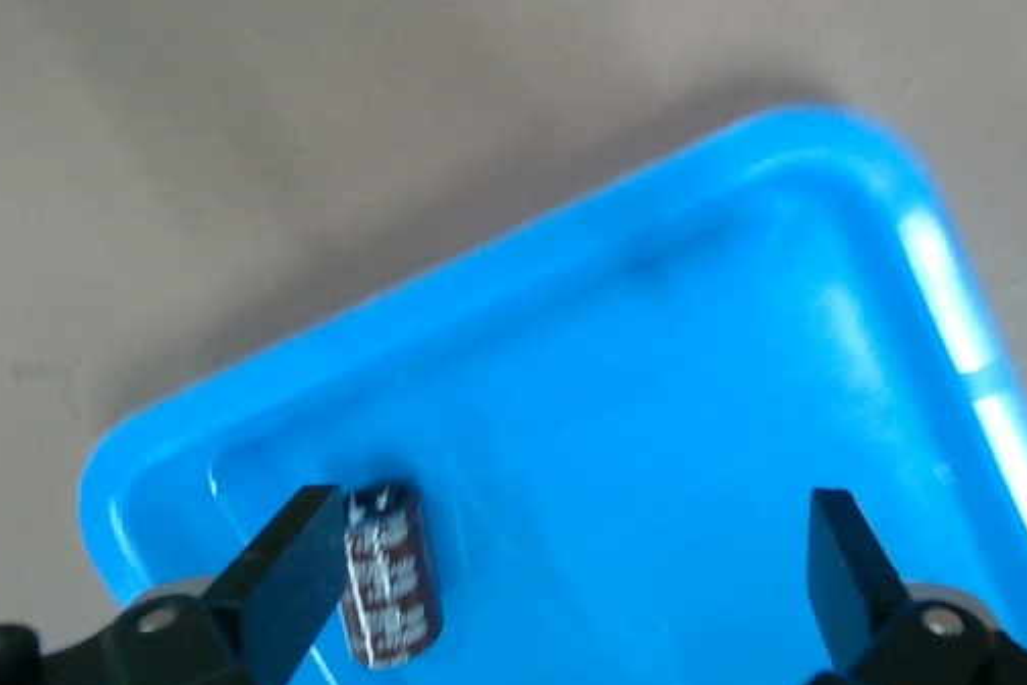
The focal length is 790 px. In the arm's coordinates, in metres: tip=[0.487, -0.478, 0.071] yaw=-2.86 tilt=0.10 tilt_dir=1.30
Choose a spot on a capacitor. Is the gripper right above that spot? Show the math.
Capacitor: pixel (392, 573)
Where the gripper would land: (606, 392)
Error right in the picture ≈ -0.063 m
Error up in the picture ≈ -0.050 m
Picture right, in the arm's axes = (cos(yaw), sin(yaw)) = (cos(-2.86), sin(-2.86)) = (-0.961, -0.278)
Picture up, in the arm's axes = (-sin(yaw), cos(yaw)) = (0.278, -0.961)
Move = error right · picture right + error up · picture up = -0.063 · (-0.961, -0.278) + (-0.050) · (0.278, -0.961) = (0.047, 0.066) m
Goal = tip + move = (0.487, -0.478) + (0.047, 0.066) = (0.534, -0.412) m
Distance to move = √(0.047² + 0.066²) = 0.081 m
Lined up (within 0.02 m)? 0.081 ≥ 0.02, so no
